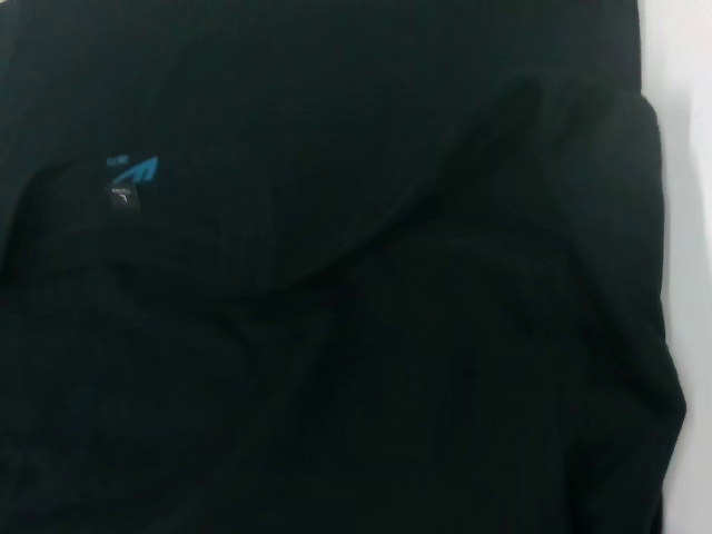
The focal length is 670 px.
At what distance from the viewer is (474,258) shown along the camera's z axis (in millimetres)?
267

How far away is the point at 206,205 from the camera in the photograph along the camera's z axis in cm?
34.9

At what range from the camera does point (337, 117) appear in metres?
0.34

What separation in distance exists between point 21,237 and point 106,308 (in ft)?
0.34

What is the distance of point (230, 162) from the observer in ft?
1.16

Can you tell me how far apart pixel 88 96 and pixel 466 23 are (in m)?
0.26

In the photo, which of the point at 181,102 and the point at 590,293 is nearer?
the point at 590,293

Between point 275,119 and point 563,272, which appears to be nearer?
point 563,272

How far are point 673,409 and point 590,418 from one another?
25 mm

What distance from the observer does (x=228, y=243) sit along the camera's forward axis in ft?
1.08

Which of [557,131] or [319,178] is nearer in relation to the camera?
[557,131]

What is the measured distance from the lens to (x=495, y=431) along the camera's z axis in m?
0.23

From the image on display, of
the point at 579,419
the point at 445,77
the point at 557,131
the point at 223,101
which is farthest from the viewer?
the point at 223,101

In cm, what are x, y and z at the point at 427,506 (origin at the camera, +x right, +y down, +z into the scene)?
(2.2, 8.2, 23.4)

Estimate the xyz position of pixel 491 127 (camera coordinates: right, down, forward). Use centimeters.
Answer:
(5.4, -6.0, 28.6)

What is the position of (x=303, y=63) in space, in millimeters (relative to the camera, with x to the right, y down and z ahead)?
(-32, -110, 363)

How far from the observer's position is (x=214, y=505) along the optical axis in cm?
27.2

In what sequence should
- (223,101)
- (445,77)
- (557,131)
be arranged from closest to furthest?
(557,131)
(445,77)
(223,101)

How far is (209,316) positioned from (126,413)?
2.29 inches

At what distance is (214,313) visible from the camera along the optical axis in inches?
12.48

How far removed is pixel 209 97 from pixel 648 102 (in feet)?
0.78

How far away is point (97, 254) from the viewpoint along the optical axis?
0.37 meters

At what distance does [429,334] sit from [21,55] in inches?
16.26
